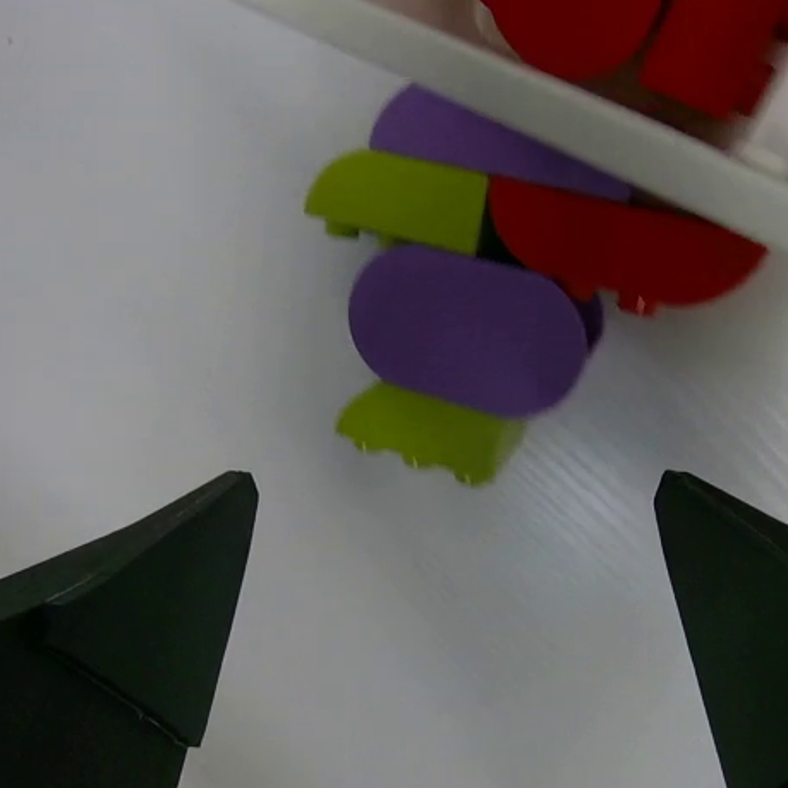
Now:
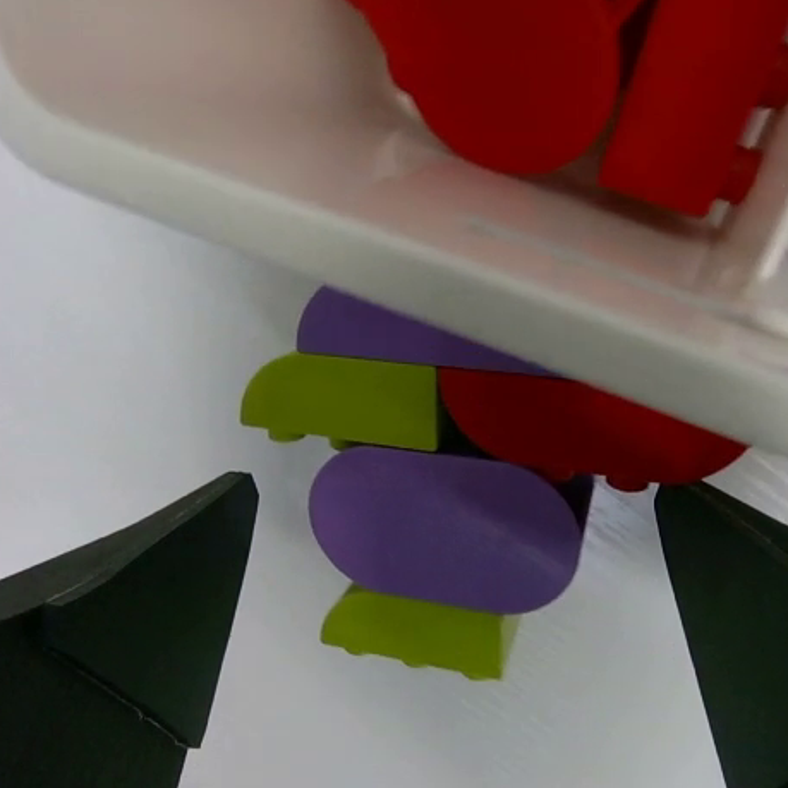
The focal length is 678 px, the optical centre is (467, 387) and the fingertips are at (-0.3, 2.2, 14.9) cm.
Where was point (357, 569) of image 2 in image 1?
[383, 362]
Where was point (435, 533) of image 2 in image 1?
[459, 333]
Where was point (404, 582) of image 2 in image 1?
[422, 379]
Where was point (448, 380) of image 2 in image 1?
[498, 190]
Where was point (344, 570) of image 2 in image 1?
[370, 364]
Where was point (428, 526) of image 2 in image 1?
[454, 326]
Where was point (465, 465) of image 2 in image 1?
[498, 271]
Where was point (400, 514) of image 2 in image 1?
[431, 312]
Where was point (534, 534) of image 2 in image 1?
[547, 345]
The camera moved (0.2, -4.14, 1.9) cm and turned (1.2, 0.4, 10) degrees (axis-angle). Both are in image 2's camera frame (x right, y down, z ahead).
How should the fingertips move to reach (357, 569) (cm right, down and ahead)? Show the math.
Same point in image 1: (383, 362)
Lens distortion: small
With the camera's turn undone = (383, 362) rotated by (-1.2, -0.4, -10) degrees = (376, 392)
Parallax in y = 392 - 569 = -177 px
Pixels from centre = 392 - 387 = 5 px
Depth = (focal length * move down - pixels from centre * move ahead) / parallax = (678 * (-4.14) - 5 * 1.9) / (-177) = (-2806.92 - 9.5) / (-177) = -2816.42 / (-177) = 15.9 cm
Right of the camera = (x - centre x) * depth / focal length = (357 - 467) * 15.9 / 678 = -2.6 cm
Down from the camera = (y - centre y) * depth / focal length = (569 - 387) * 15.9 / 678 = 4.3 cm
Offset = (right, down, depth) - fingertips = (-2.6, 4.3, 15.9) - (-0.3, 2.2, 14.9) = (-2.3, 2.1, 1.0) cm
Between the fingers? no
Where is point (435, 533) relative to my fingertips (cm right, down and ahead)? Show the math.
Same point in image 1: (459, 333)
Lens distortion: small
With the camera's turn undone = (459, 333) rotated by (-1.2, -0.4, -10) degrees = (446, 350)
Parallax in y = 350 - 533 = -183 px
Pixels from centre = 350 - 387 = -37 px
Depth = (focal length * move down - pixels from centre * move ahead) / parallax = (678 * (-4.14) - (-37) * 1.9) / (-183) = (-2806.92 - (-70.3)) / (-183) = -2736.62 / (-183) = 15.0 cm
Right of the camera = (x - centre x) * depth / focal length = (435 - 467) * 15.0 / 678 = -0.7 cm
Down from the camera = (y - centre y) * depth / focal length = (533 - 387) * 15.0 / 678 = 3.2 cm
Offset = (right, down, depth) - fingertips = (-0.7, 3.2, 15.0) - (-0.3, 2.2, 14.9) = (-0.4, 1.0, 0.1) cm
Between the fingers? yes
